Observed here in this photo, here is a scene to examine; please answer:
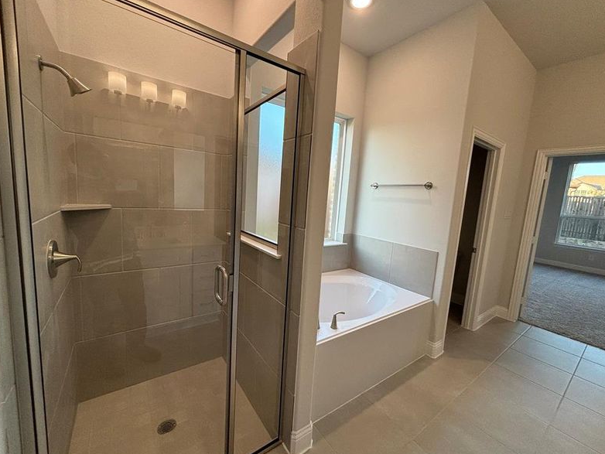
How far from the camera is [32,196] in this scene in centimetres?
79

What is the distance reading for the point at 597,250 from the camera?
532cm

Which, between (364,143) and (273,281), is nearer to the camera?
(273,281)

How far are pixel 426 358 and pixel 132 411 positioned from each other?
2.22 metres

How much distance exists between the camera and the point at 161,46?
5.23ft

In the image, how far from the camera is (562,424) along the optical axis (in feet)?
5.30

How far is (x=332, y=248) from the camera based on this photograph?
2.83 m

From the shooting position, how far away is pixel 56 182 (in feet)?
3.72

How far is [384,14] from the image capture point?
6.73 ft

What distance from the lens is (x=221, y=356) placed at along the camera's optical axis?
169 cm

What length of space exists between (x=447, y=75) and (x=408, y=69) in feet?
1.32

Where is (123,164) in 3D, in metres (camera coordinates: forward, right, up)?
(1.54, -1.09, 0.38)

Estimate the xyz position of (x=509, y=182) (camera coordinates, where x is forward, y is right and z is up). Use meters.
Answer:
(2.79, 2.24, 0.48)

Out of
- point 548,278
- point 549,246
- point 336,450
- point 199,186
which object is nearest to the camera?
point 336,450

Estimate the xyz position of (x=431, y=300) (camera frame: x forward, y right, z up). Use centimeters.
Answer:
(223, 112, -64)

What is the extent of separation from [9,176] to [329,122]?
1.07 meters

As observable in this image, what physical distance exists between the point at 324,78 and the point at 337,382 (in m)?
1.71

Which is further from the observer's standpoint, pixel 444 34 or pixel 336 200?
pixel 336 200

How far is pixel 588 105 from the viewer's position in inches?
98.3

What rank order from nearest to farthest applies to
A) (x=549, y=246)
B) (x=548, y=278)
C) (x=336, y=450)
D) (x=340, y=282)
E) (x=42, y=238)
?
(x=42, y=238)
(x=336, y=450)
(x=340, y=282)
(x=548, y=278)
(x=549, y=246)

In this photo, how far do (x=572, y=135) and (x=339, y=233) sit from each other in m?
2.53

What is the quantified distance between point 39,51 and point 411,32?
102 inches

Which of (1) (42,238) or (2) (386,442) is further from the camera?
(2) (386,442)
